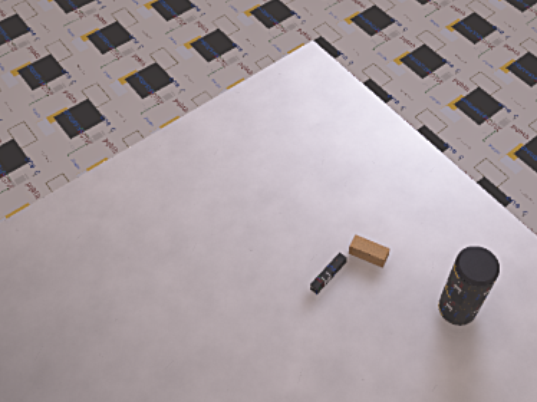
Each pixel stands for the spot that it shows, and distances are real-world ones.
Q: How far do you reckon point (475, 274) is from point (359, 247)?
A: 7.6 inches
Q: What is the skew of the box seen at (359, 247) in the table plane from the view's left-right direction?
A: 28°
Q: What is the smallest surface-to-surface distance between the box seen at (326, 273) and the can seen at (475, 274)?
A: 5.4 inches
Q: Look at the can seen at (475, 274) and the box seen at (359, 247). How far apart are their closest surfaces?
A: 3.5 inches
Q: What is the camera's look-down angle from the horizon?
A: 58°
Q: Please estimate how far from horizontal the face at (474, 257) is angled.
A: 0°
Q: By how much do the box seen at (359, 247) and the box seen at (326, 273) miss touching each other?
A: 0.5 inches
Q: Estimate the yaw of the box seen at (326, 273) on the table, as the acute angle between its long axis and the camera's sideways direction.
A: 48°
